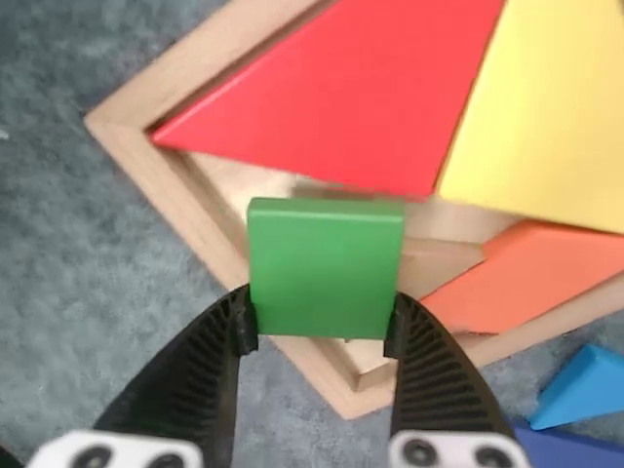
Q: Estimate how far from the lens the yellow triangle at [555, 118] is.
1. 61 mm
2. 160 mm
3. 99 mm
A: 3. 99 mm
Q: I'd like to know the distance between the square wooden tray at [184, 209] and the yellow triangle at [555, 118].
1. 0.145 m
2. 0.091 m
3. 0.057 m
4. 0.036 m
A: 2. 0.091 m
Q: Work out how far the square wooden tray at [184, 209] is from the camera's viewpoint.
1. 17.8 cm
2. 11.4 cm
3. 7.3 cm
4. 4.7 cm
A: 2. 11.4 cm
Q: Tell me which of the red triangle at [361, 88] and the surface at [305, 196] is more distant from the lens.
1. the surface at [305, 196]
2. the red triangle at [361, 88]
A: 1. the surface at [305, 196]
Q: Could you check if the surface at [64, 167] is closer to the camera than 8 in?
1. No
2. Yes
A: 2. Yes
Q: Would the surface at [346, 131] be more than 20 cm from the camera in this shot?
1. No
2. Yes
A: 1. No
